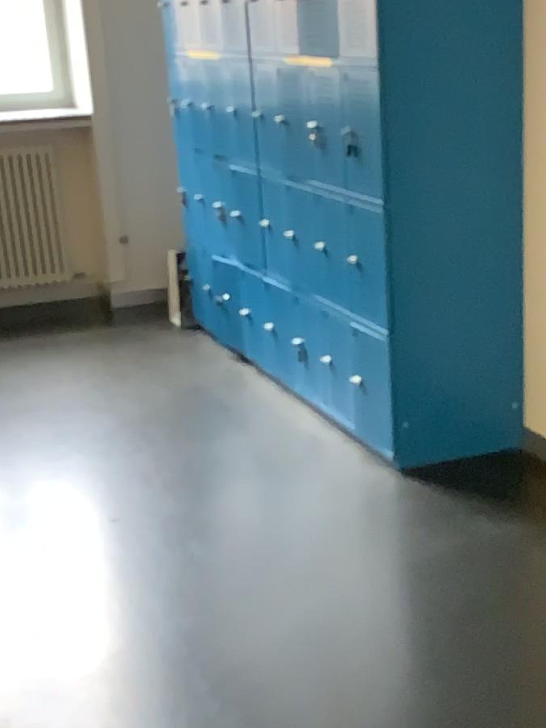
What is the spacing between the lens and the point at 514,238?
4.20 metres

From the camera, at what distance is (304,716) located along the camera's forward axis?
2777 millimetres

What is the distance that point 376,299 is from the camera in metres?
4.11

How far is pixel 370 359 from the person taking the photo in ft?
13.9

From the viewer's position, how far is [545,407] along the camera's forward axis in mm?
4231

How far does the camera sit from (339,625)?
3.18 meters

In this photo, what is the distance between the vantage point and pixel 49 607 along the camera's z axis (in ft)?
11.1

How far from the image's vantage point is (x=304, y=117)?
4.41m

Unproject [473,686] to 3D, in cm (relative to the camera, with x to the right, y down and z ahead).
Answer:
(46, 74, 285)

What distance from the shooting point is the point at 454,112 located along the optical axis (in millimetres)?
4006
